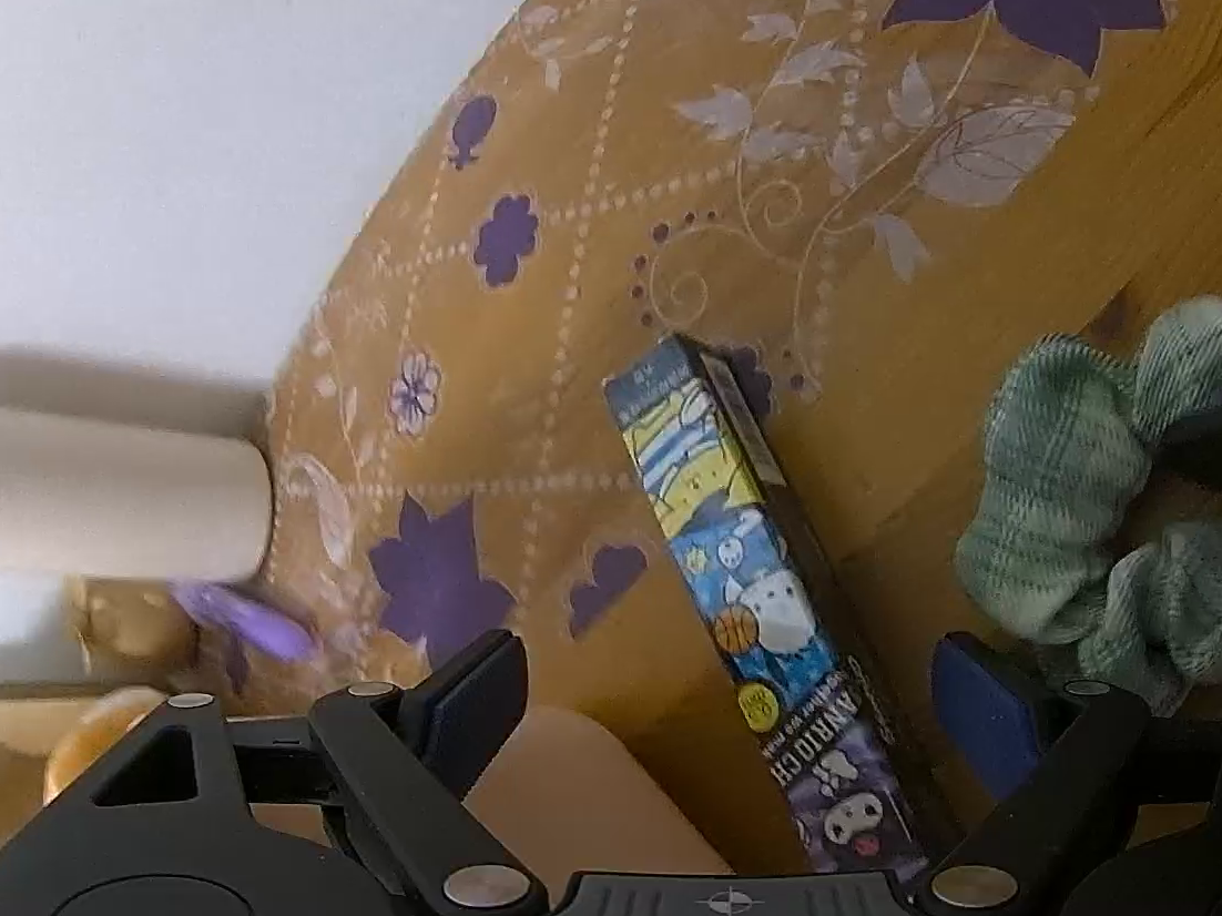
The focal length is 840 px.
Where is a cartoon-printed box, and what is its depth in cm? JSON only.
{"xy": [866, 805], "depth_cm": 13.8}
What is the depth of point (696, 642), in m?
0.186
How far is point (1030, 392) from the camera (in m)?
0.130
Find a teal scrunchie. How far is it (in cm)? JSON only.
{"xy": [1187, 610], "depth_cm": 12.0}
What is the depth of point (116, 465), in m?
0.243
